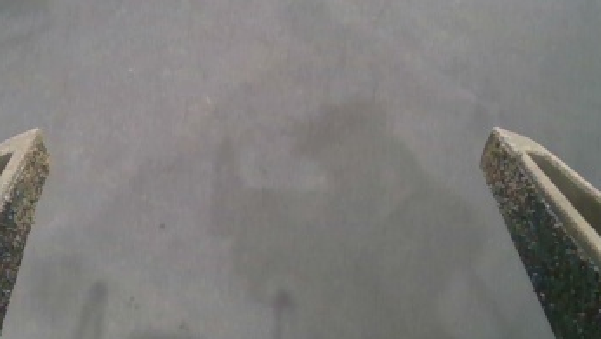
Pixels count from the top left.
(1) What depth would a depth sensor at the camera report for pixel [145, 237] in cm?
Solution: 31.7 cm
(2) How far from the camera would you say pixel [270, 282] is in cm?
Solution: 32.6 cm
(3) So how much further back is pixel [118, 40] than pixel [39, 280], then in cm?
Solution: 4.7 cm
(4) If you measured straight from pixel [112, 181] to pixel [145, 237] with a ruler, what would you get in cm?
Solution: 3.9 cm
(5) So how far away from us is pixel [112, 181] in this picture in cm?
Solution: 32.1 cm
